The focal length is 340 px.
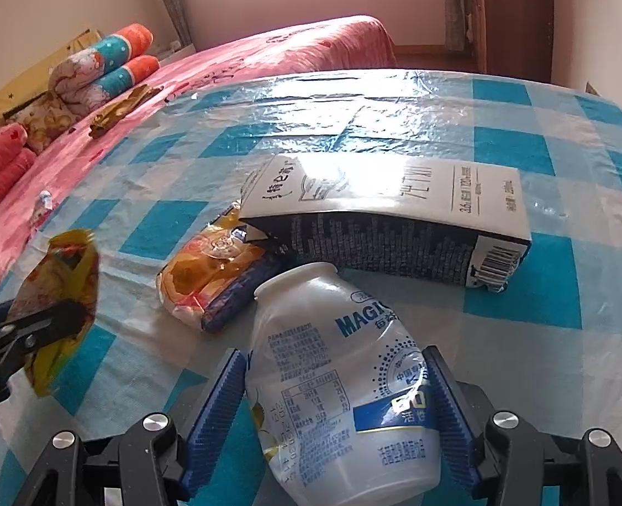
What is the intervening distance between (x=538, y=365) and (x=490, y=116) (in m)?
0.208

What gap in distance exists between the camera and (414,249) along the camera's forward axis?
0.137 m

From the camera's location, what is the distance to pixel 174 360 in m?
0.149

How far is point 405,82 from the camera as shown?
306 mm

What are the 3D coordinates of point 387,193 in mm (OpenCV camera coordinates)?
(32, -25, 139)

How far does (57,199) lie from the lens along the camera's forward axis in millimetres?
717

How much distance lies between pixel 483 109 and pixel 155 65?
2.339 meters

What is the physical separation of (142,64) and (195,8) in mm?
1125

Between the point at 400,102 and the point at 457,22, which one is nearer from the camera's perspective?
the point at 400,102

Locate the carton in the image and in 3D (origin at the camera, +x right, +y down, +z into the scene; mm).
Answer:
(388, 228), at (31, -10, 135)

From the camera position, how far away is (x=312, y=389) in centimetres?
10.0

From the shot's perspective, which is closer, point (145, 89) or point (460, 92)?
point (460, 92)

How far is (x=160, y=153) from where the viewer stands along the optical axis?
0.322 meters

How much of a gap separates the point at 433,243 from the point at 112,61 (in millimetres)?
2275

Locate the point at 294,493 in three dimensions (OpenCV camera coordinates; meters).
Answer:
(-0.006, 0.066, 0.077)

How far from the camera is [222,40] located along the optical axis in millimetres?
2548

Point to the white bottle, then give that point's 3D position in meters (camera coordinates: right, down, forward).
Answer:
(339, 400), at (0.008, 0.043, 0.094)

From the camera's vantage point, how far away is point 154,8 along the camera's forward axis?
90.55 inches

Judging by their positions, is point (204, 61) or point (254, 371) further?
point (204, 61)

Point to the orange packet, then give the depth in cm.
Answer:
(206, 283), 16.0 cm
